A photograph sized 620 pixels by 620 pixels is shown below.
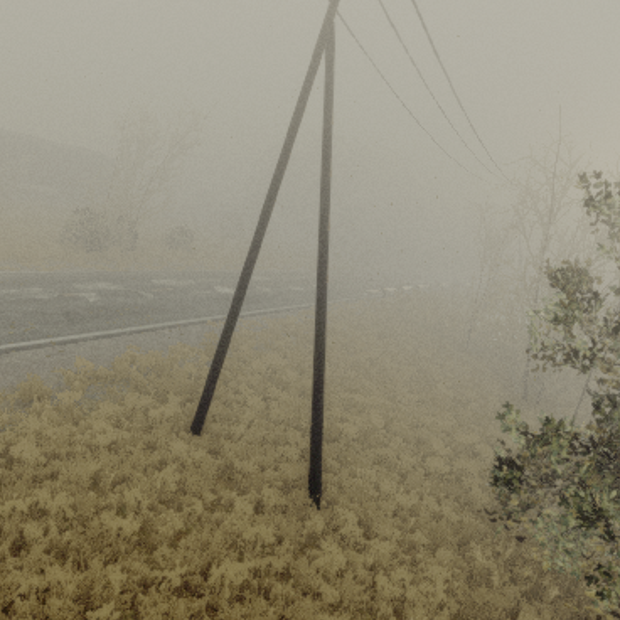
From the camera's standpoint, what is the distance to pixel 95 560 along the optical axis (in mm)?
8635

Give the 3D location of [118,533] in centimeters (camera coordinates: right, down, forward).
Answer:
(-342, 389, 1021)

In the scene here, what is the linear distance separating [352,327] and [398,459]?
48.0 ft

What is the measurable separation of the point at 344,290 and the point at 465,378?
18375 mm

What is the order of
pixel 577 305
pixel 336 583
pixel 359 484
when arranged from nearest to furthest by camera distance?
pixel 577 305 < pixel 336 583 < pixel 359 484

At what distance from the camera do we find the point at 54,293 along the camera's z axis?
2124cm

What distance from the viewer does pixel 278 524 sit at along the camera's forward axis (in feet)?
38.5

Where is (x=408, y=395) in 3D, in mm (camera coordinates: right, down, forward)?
(3757, 3120, 21581)

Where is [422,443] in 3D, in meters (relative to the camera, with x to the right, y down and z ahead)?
(3.24, 3.77, 16.60)

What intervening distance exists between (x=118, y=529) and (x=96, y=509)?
79 cm

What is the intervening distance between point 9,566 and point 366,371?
1597 centimetres

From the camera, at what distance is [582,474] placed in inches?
329

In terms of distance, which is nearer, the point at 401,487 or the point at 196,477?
the point at 196,477

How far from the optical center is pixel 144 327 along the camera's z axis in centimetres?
2075

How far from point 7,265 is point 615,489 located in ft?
79.4

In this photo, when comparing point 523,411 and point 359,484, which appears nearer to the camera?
point 359,484

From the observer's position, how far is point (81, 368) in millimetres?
15101

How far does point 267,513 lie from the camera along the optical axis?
36.2 feet

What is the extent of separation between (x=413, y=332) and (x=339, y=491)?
20.8 m

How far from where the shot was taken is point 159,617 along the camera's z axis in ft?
27.6

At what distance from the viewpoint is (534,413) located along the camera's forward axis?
79.8 ft

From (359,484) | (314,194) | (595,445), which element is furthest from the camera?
(314,194)

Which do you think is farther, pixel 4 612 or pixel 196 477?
pixel 196 477
